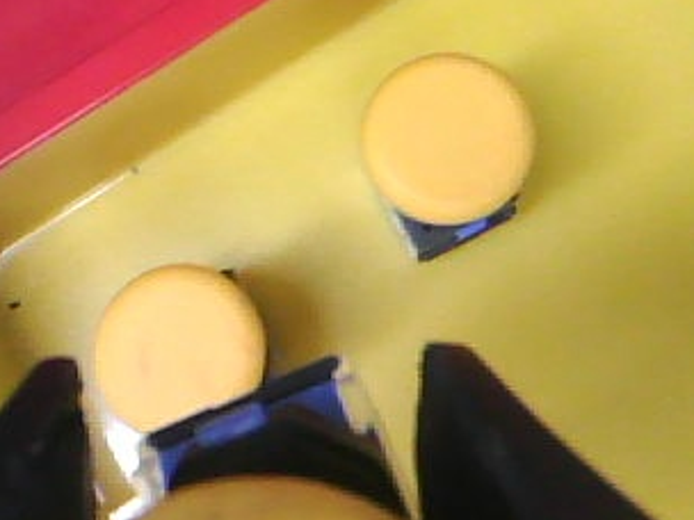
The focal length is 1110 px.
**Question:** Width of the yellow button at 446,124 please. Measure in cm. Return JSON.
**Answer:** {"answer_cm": 3.7}

